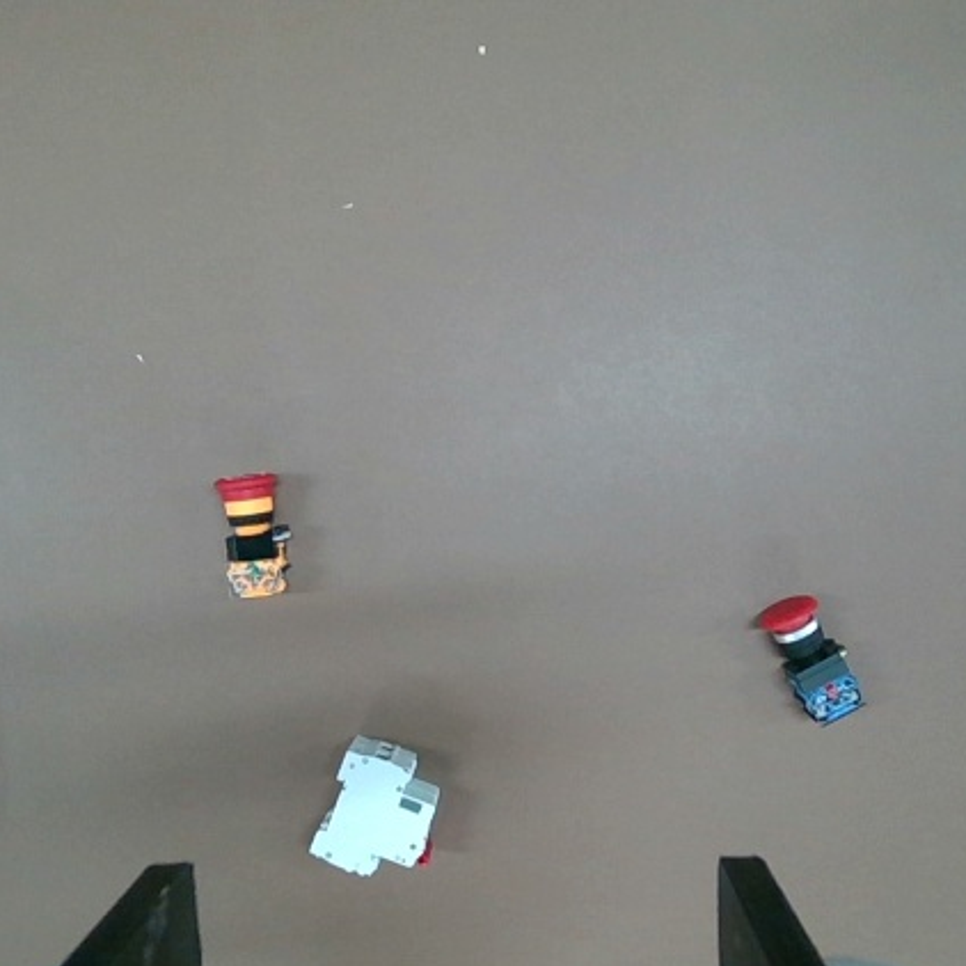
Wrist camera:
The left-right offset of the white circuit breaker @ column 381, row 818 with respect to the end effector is 7 cm to the left.
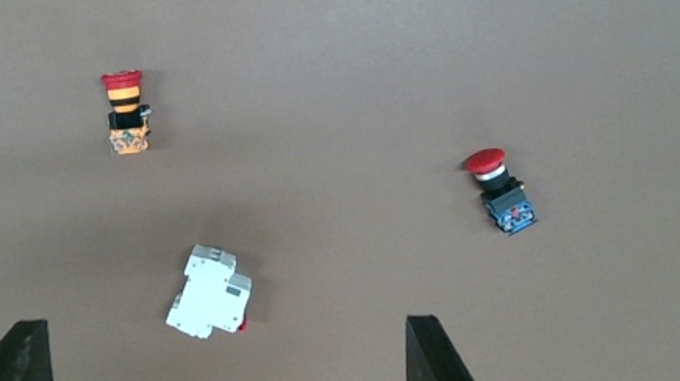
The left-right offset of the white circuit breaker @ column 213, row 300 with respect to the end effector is 4 cm to the left.
